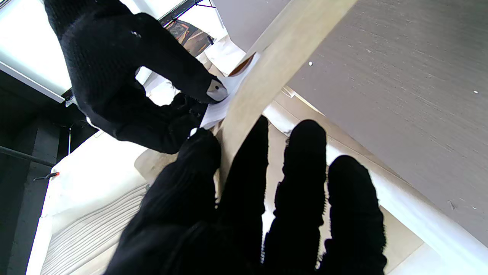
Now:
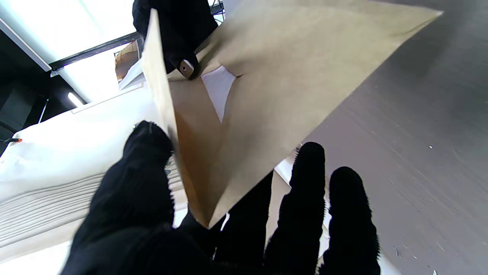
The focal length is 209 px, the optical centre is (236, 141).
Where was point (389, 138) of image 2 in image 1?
[423, 91]
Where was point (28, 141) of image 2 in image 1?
[64, 174]
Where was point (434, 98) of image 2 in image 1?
[474, 36]
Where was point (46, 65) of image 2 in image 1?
[59, 97]
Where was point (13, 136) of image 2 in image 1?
[51, 171]
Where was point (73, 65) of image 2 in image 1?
hidden
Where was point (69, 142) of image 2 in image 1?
[100, 165]
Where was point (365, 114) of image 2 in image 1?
[390, 71]
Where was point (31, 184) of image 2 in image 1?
[79, 211]
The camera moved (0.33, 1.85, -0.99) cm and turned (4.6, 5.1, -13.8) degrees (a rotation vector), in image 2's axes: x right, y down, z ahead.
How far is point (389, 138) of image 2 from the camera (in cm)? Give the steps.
Same point in image 1: (423, 91)
Lens distortion: small
With the camera's turn undone = (423, 91) rotated by (-4.6, -5.1, 13.8) degrees = (395, 151)
Shift in y = 151 - 138 = 13 px
Pixels from centre = 151 - 141 = 10 px
Depth = (focal length * move down - pixels from centre * move ahead) / shift = (209 * 1.85 - 10 * (-0.99)) / 13 = (386.65 - (-9.9)) / 13 = 396.55 / 13 = 30.5 cm
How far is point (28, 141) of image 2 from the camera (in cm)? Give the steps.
Same point in image 1: (64, 174)
Lens distortion: small
With the camera's turn undone = (64, 174) rotated by (-4.6, -5.1, 13.8) degrees = (23, 146)
Shift in x = 23 - 28 = -5 px, too small to triangulate
Depth ≈ 96.9 cm
